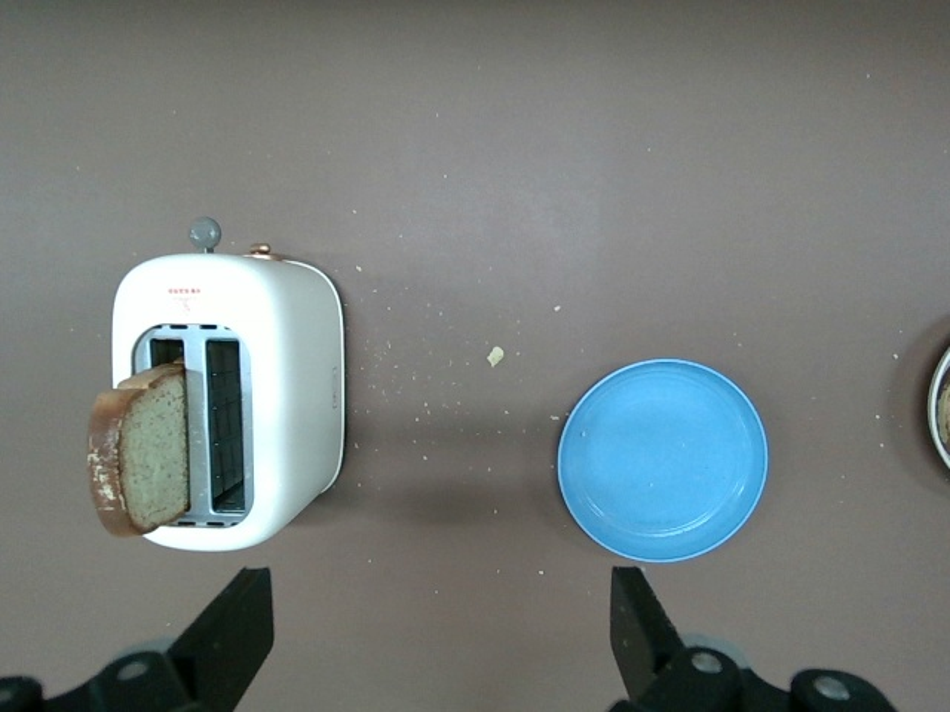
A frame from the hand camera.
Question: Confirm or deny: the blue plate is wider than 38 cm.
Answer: no

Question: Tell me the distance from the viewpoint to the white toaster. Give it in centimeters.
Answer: around 40.4 cm

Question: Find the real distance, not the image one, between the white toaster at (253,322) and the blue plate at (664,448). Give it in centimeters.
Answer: around 38.9 cm

